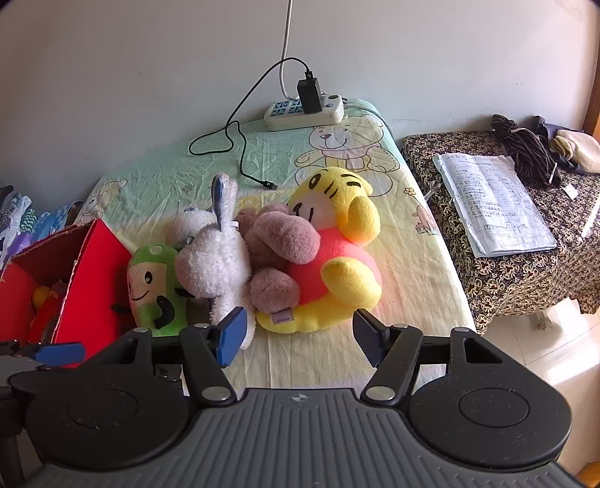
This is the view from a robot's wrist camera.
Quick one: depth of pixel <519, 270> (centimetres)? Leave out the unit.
39.4
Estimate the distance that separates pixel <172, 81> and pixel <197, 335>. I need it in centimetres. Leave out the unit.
66.2
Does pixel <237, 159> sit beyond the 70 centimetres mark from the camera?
Nope
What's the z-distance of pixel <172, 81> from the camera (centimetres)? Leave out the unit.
53.0
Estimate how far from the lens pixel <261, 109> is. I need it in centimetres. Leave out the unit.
61.6
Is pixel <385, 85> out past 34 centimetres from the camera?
Yep
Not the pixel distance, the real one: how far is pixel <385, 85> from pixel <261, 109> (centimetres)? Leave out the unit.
30.8
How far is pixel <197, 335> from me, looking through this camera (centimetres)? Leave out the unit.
8.7
